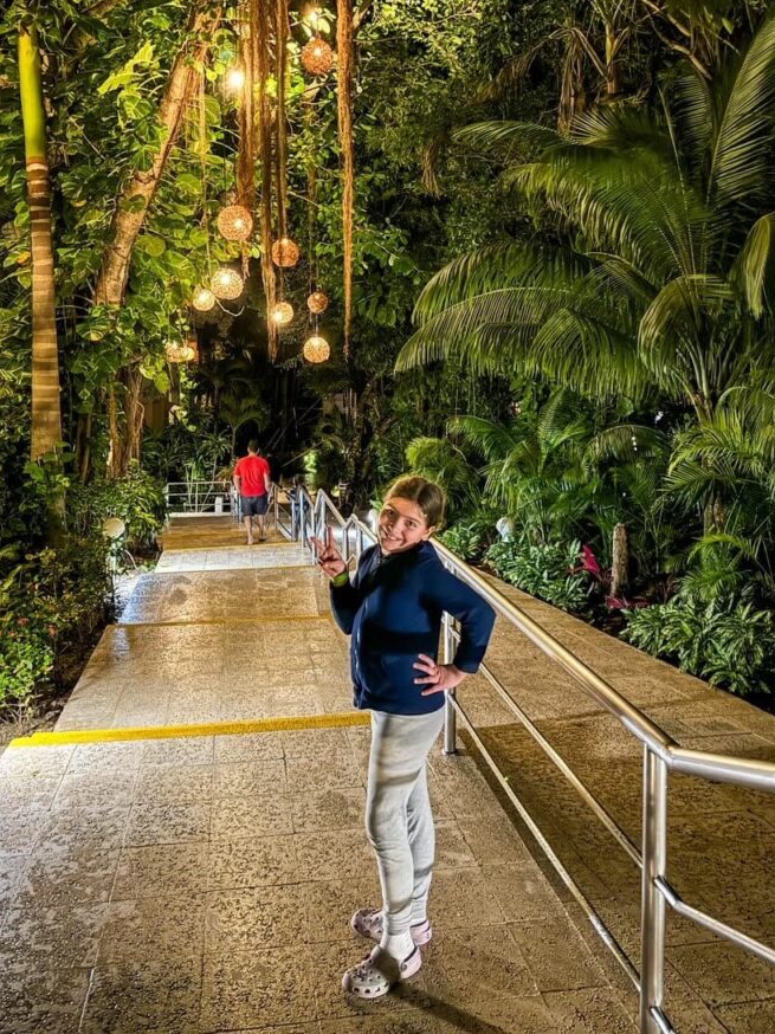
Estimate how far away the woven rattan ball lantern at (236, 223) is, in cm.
602.3
